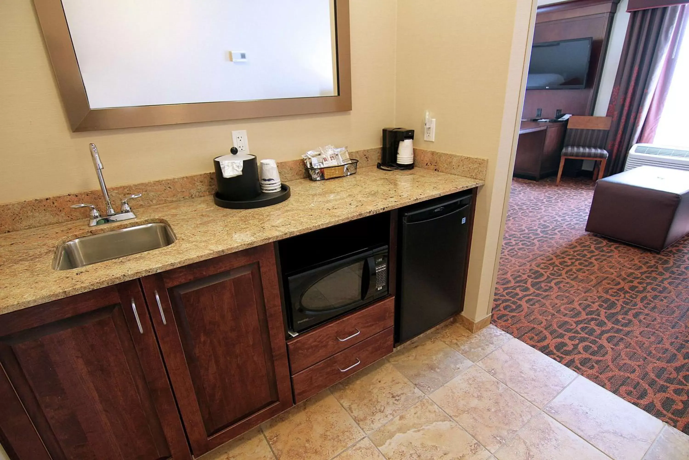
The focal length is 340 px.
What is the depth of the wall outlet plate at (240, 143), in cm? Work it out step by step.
Edges: (239, 130), (241, 153)
Real size ≈ 11.8 cm
Size in the image = √((241 − 239)² + (153 − 130)²) = 23 px
Distance from the camera = focal length × real size / size in the image = 340 × 11.8 / 23 = 174.4 cm
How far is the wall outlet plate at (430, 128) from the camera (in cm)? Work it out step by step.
Edges: (430, 118), (429, 141)
Real size ≈ 14.0 cm
Size in the image = √((430 − 429)² + (141 − 118)²) = 23 px
Distance from the camera = focal length × real size / size in the image = 340 × 14.0 / 23 = 207.0 cm
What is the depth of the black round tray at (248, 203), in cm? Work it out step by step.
Edges: (214, 203), (290, 193)
Real size ≈ 34.7 cm
Size in the image = √((290 − 214)² + (203 − 193)²) = 77 px
Distance from the camera = focal length × real size / size in the image = 340 × 34.7 / 77 = 153.2 cm
